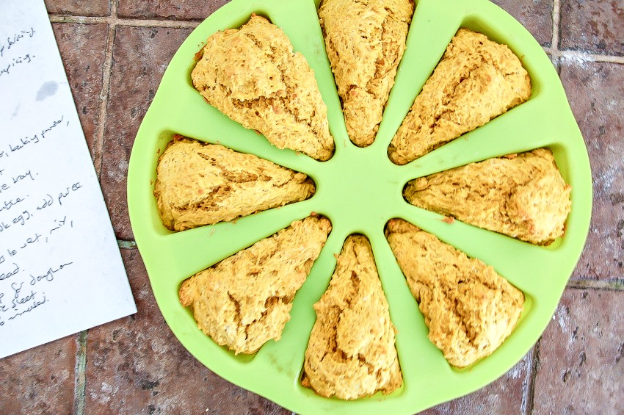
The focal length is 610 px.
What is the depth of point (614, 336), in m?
0.424
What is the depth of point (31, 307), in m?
0.429
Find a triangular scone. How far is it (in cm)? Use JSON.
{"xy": [501, 195], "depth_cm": 35.5}
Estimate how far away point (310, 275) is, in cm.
36.9
